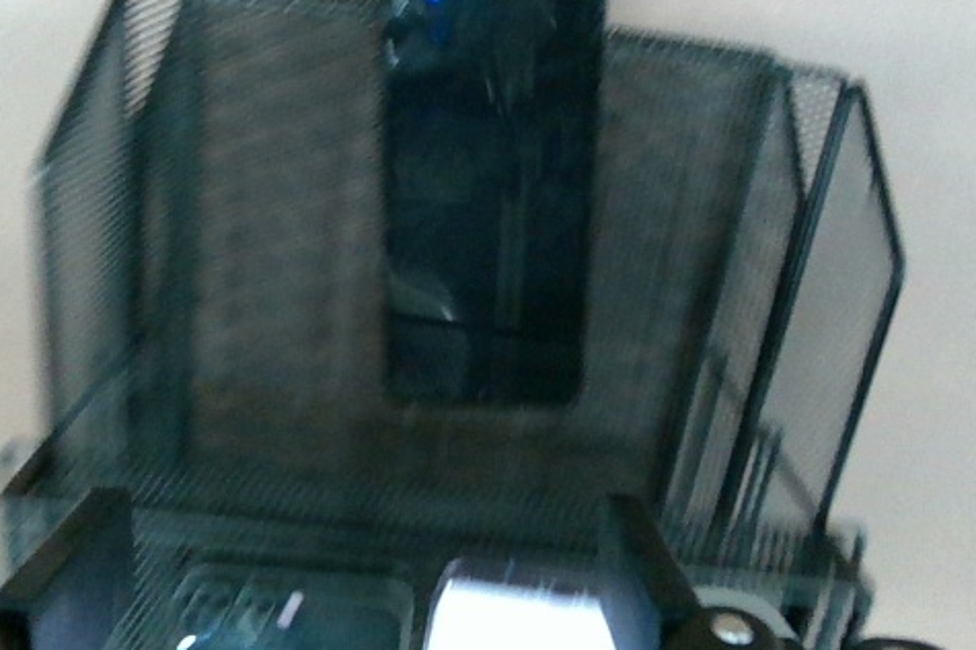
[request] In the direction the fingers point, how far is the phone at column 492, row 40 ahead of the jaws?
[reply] 10.8 cm
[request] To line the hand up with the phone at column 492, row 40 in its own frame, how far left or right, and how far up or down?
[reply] right by 3.3 cm, up by 10.8 cm
